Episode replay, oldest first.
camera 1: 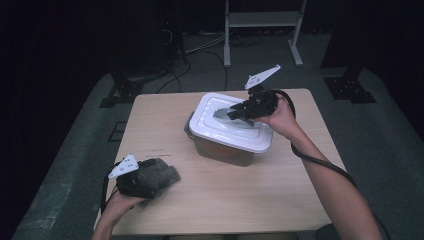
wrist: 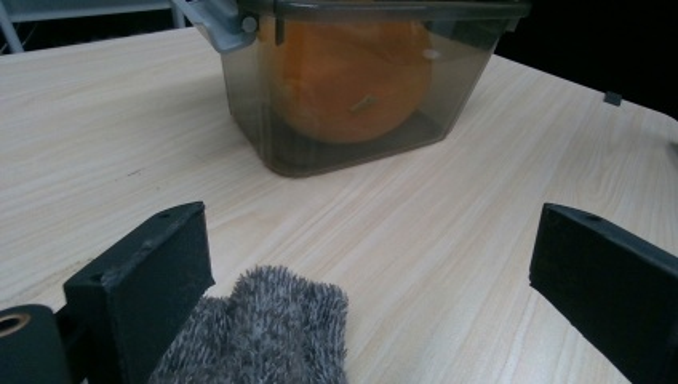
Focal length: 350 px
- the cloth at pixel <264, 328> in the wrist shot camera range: 5.5 in.
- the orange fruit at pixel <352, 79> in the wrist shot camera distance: 9.1 in.
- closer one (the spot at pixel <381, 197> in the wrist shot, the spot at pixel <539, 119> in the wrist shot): The spot at pixel <381, 197> in the wrist shot.
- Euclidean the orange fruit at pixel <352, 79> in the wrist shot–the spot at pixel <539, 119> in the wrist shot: 11.6 in.
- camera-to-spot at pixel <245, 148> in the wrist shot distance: 11.5 in.
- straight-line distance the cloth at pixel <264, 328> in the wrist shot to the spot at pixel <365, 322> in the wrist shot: 2.6 in.
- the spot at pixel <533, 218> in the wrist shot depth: 10.8 in.
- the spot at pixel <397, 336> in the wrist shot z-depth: 7.2 in.
